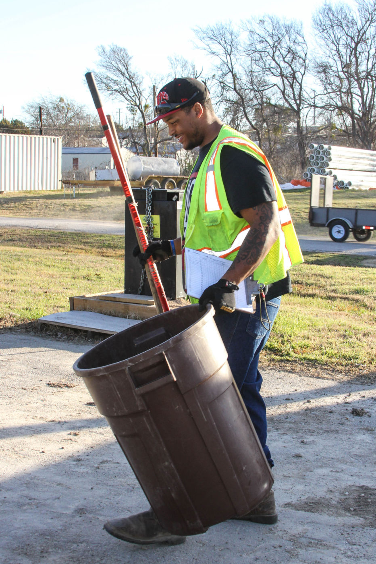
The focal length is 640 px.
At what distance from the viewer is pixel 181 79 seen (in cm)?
288

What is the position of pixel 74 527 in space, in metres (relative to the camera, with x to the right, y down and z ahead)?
(-0.50, 1.07, 2.83)

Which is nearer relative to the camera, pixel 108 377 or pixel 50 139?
pixel 108 377

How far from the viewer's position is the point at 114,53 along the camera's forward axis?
164ft

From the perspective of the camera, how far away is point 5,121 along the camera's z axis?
72990mm

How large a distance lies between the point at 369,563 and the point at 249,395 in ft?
2.73

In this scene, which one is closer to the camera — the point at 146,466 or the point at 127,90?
the point at 146,466

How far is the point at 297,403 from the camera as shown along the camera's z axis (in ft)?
14.8

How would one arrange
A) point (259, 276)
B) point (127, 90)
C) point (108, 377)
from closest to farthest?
point (108, 377) < point (259, 276) < point (127, 90)

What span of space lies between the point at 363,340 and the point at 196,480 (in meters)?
4.06

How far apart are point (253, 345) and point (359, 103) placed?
4338 cm

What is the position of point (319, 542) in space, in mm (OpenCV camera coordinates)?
(552, 1092, 2709)

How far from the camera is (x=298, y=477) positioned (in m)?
3.35

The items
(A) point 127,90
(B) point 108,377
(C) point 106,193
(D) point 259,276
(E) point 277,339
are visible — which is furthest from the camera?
(A) point 127,90

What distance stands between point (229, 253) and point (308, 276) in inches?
306

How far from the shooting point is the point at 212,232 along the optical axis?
2849 millimetres

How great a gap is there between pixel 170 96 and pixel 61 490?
1973 millimetres

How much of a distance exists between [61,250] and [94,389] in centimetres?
1250

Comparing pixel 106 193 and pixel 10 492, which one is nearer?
pixel 10 492

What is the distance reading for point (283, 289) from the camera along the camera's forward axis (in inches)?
119

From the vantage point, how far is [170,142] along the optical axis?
185ft

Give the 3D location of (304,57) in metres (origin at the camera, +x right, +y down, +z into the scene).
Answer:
(8.52, -16.34, 45.74)

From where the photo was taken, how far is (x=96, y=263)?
1193 centimetres
